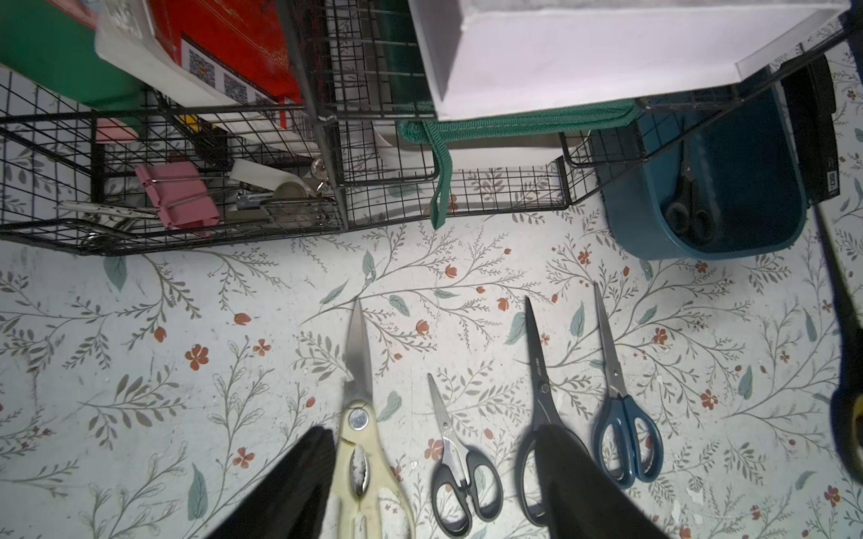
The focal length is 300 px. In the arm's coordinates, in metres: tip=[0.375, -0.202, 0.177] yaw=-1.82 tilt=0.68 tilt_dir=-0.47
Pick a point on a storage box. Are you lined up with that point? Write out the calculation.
Storage box: at (513, 57)
Going straight down, the gripper lands at: (397, 373)
Offset right in the picture ≈ 0.029 m
Offset up in the picture ≈ 0.124 m
Picture right, in the arm's axes = (cos(yaw), sin(yaw)) = (cos(-1.82), sin(-1.82)) = (-0.247, -0.969)
Picture up, in the arm's axes = (-sin(yaw), cos(yaw)) = (0.969, -0.247)
Move = offset right × picture right + offset up × picture up = 0.029 × (-0.247, -0.969) + 0.124 × (0.969, -0.247) = (0.113, -0.059) m
New position = tip + move = (0.375, -0.202) + (0.113, -0.059) = (0.488, -0.261) m
Length of the move = √(0.113² + (-0.059)²) = 0.127 m
Lined up (within 0.02 m)? 0.127 ≥ 0.02, so no
